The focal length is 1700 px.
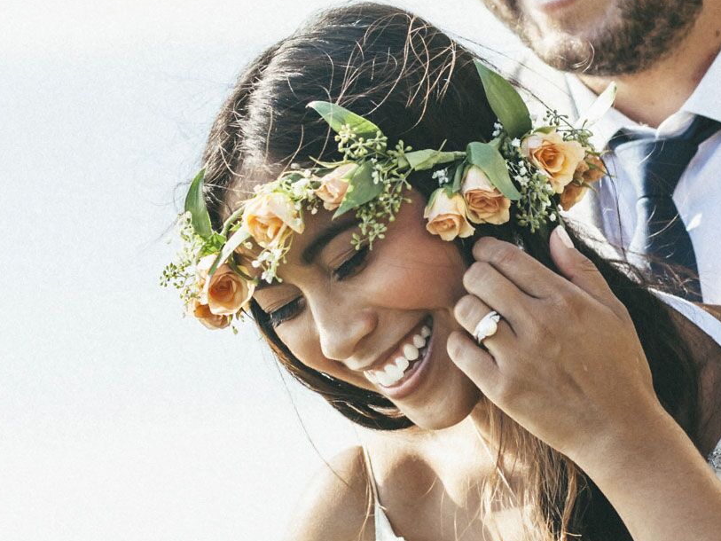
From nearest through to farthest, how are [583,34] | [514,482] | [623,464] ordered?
[623,464] → [514,482] → [583,34]

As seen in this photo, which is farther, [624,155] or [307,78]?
[624,155]

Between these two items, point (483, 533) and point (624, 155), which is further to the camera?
point (624, 155)

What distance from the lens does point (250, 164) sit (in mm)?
3465

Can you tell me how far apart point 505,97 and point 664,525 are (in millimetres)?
969

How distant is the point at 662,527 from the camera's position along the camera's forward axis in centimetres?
297

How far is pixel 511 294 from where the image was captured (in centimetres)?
313

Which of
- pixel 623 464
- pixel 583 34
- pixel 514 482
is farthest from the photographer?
pixel 583 34

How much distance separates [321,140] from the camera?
134 inches

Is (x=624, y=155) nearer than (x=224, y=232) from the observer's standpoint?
No

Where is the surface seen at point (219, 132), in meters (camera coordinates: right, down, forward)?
(-0.30, -0.29, 3.60)

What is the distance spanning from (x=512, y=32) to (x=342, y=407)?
1540mm

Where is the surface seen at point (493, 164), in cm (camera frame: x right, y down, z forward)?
(26, -21, 331)

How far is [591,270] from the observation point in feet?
10.7

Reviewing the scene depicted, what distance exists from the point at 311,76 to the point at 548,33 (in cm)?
130

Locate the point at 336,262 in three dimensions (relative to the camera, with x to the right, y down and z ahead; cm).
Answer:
(-5, -2, 329)

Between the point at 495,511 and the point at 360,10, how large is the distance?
1.14 m

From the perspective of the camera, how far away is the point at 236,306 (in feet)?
11.0

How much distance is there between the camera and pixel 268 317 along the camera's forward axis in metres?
3.55

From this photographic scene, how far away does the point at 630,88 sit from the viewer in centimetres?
479

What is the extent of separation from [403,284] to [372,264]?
0.25ft

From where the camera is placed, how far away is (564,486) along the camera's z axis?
11.5 feet

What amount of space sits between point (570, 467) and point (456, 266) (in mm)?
505
